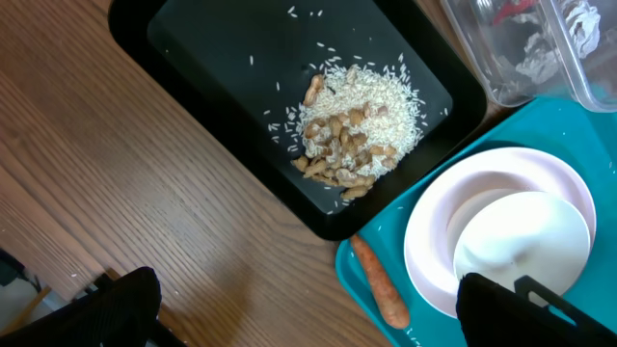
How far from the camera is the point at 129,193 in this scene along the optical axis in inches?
12.26

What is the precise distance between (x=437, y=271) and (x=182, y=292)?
10.78 inches

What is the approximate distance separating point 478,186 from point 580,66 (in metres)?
0.141

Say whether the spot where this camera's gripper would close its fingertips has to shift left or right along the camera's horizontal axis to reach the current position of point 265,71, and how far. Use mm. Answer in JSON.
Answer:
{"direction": "left", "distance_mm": 39}

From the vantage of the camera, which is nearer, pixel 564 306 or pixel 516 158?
pixel 564 306

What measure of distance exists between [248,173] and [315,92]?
101mm

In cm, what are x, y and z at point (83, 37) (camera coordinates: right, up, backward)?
(-20.1, 12.2, -27.5)

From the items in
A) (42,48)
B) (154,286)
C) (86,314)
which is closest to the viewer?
(86,314)

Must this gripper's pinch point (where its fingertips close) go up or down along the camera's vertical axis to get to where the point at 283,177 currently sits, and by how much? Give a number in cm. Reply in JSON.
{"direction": "up", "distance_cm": 3.0}

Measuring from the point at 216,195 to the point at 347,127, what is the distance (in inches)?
5.72

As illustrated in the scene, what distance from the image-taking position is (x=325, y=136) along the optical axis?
11.36 inches

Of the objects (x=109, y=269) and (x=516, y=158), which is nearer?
(x=516, y=158)

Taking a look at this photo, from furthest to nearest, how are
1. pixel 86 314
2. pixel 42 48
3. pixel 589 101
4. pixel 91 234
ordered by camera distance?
pixel 91 234 → pixel 42 48 → pixel 589 101 → pixel 86 314

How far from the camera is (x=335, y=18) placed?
27.1 centimetres

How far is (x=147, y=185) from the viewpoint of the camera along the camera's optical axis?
310 mm

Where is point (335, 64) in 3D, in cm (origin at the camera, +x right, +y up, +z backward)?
(2.4, 9.8, -28.0)

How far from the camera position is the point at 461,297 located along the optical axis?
9.5cm

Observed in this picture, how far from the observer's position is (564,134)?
0.980 ft

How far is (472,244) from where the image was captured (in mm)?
324

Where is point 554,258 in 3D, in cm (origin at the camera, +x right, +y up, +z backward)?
(24.8, -8.6, -31.4)

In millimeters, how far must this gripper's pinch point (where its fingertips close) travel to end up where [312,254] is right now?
242

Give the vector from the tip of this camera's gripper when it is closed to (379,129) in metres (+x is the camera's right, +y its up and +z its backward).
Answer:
(0.063, 0.073, -0.185)

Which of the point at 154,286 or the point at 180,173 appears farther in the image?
the point at 180,173

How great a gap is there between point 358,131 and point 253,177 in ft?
0.366

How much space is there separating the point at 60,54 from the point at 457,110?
0.364 meters

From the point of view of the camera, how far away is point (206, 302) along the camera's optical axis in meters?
0.344

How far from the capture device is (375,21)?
272mm
